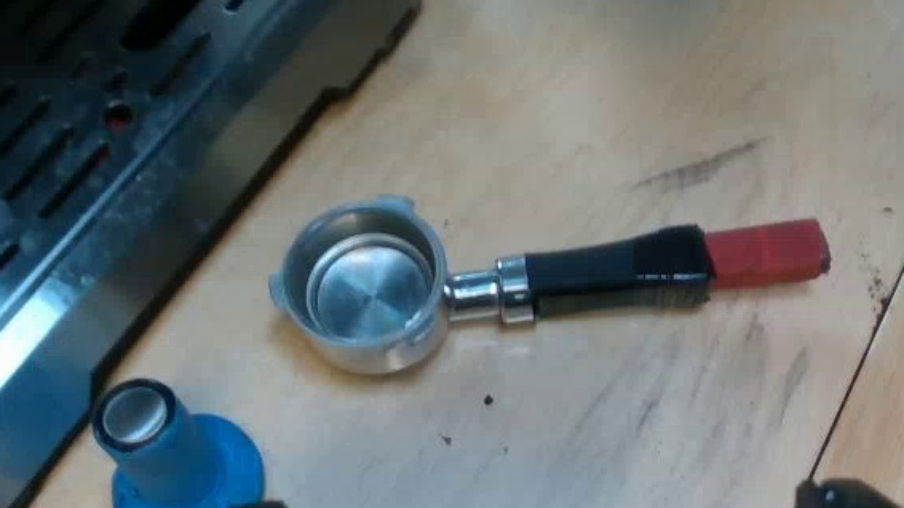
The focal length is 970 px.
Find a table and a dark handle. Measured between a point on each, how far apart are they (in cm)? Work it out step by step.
Table: at (638, 468), depth ~ 35.9 cm
Dark handle: at (615, 272), depth ~ 37.1 cm
Offset in the image plane ~ 7.4 cm
Depth offset = 37.1 - 35.9 = 1.2 cm
Total distance = sqrt(offset in the image plane**2 + depth offset**2) = sqrt(7.4**2 + 1.2**2) = 7.5 cm
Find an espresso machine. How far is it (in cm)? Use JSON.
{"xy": [142, 101], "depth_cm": 35.7}
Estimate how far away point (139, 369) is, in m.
0.369
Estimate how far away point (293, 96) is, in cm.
39.0
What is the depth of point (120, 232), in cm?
33.6
